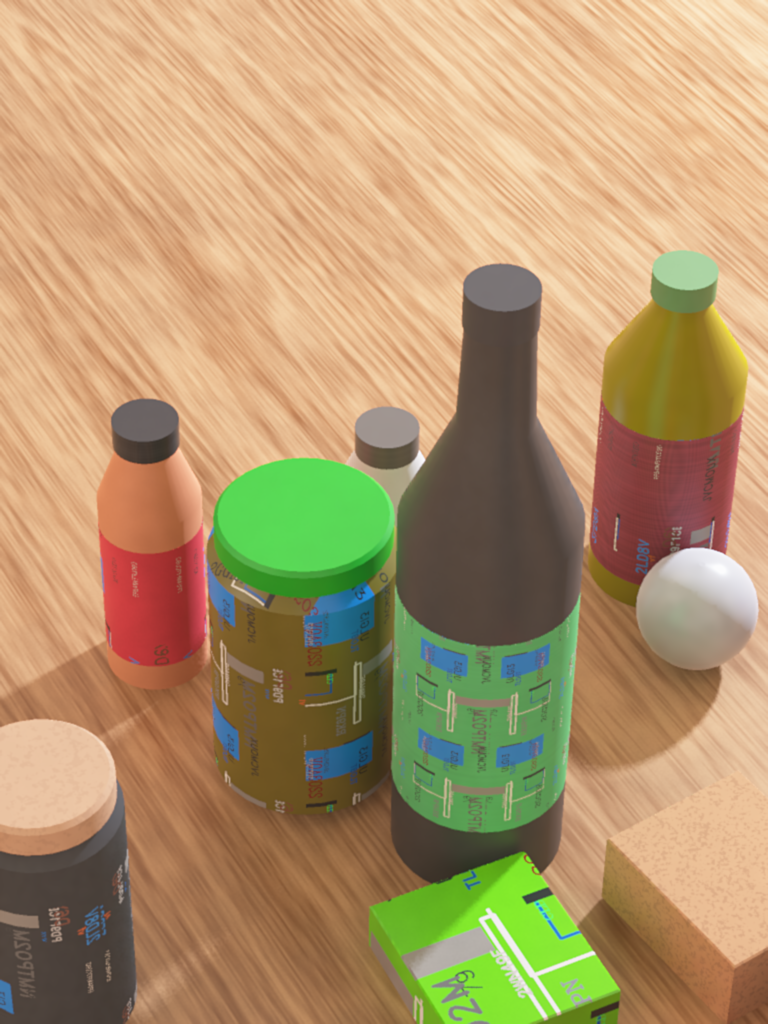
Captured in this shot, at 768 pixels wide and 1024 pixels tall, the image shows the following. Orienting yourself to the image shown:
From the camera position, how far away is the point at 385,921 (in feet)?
3.97

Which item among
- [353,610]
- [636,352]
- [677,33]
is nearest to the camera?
[353,610]

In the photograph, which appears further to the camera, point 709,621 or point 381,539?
point 709,621

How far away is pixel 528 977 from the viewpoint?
1.19m

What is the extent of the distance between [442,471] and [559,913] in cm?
20.9

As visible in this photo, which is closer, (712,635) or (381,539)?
(381,539)

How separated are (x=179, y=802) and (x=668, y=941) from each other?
0.757 ft

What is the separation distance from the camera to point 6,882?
1.11m

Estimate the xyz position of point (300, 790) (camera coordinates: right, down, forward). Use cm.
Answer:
(-3.7, 12.3, 127.2)

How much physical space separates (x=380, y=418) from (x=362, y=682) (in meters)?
0.15

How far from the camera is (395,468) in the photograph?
1326mm

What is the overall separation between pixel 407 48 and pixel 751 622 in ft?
1.85

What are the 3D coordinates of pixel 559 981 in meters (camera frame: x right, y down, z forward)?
(0.072, 0.193, 1.187)

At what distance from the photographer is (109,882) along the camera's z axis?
3.710ft

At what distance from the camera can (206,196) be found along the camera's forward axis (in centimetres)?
164.6

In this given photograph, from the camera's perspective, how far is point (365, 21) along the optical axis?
5.867 ft

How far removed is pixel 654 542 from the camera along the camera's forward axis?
1364 millimetres
